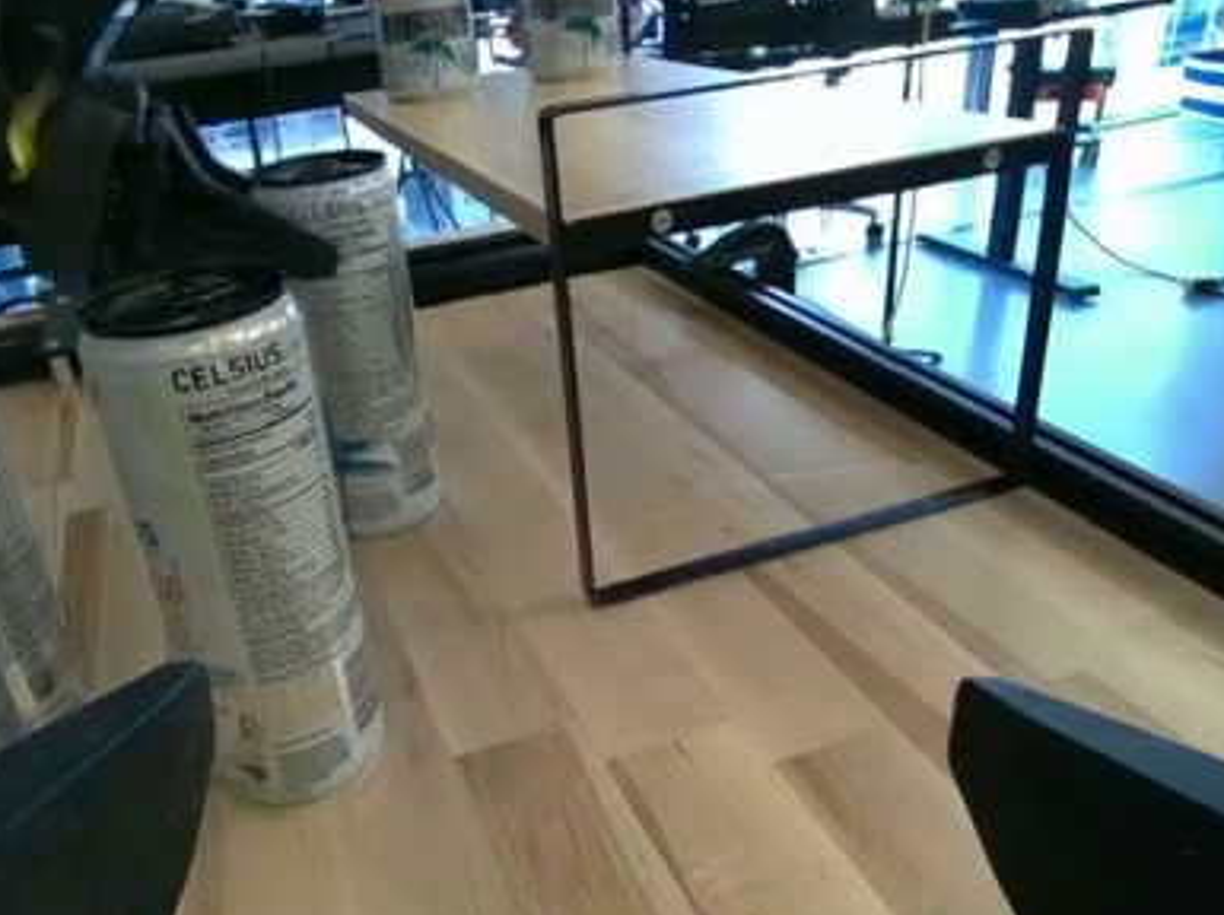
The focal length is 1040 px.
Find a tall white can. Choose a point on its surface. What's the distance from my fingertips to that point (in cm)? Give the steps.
Where the fingertips would meet: pixel (608, 717), depth ≈ 10.9 cm
Tall white can: pixel (421, 71), depth ≈ 59.1 cm
Ahead = object depth − fingertip depth = 59.1 − 10.9 = 48.2 cm
Right of the fingertips ≈ -6.1 cm
Down from the fingertips ≈ -28.9 cm
Distance = √(ahead² + right² + down²) = √(48.2² + (-6.1)² + (-28.9)²) = 56.5 cm
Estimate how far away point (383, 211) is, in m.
0.391
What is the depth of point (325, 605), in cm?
29.1
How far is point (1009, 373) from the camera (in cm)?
260.6
